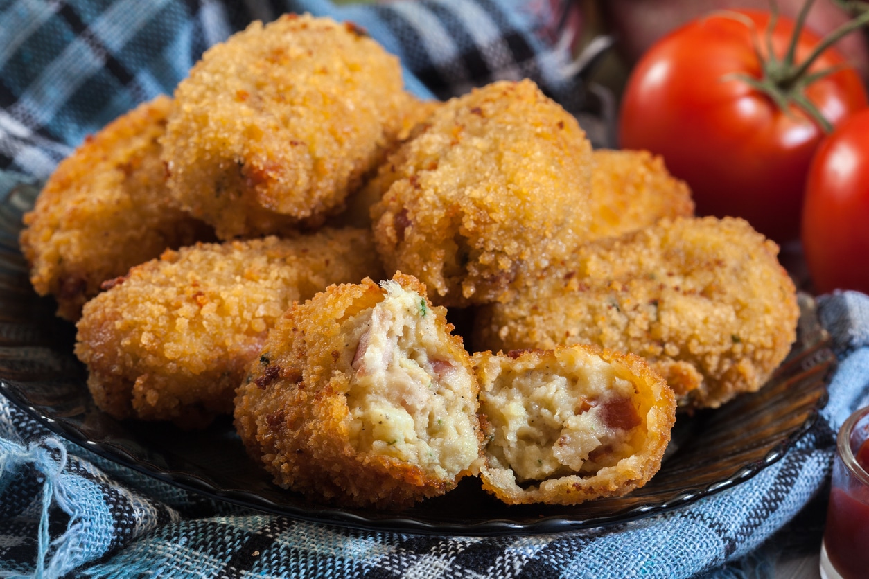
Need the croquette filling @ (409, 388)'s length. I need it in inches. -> 1.4 inches
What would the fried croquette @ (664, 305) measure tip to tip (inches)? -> 2.6 inches
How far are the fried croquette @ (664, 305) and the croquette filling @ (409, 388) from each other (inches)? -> 2.7 inches
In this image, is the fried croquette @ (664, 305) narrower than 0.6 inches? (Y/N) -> N
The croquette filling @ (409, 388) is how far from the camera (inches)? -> 8.4 inches
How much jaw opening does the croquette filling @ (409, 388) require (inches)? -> 0.8 inches
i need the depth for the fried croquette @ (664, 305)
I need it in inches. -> 10.1 inches
